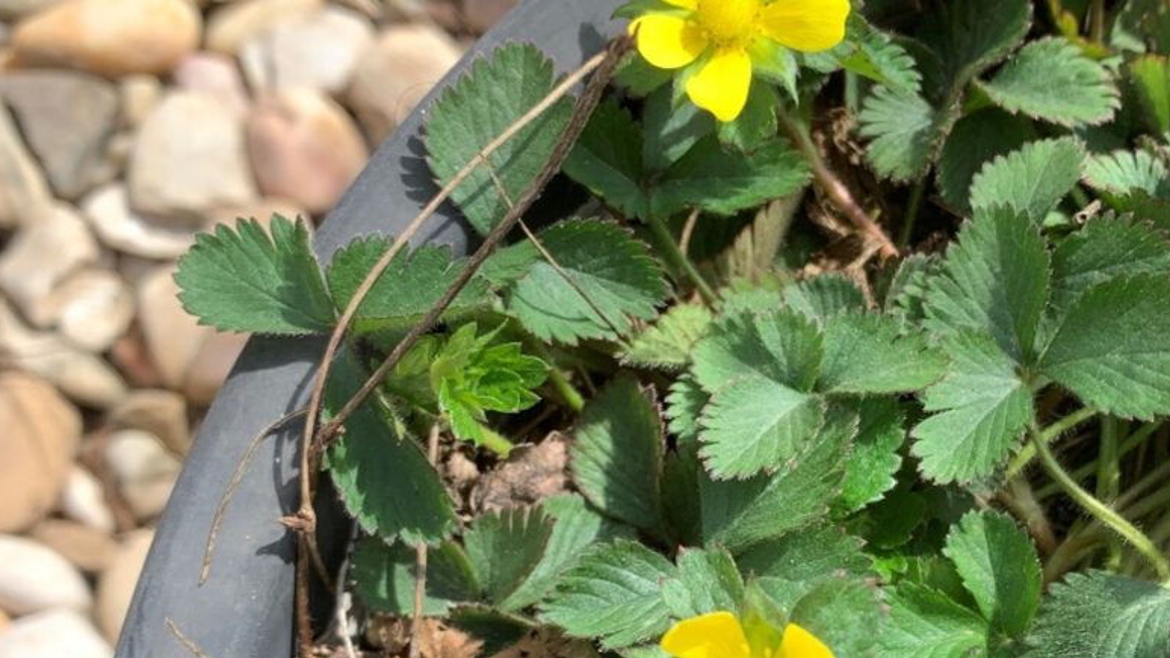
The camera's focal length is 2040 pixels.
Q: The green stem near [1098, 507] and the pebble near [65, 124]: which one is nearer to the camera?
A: green stem
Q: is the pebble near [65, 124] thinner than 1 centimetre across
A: nope
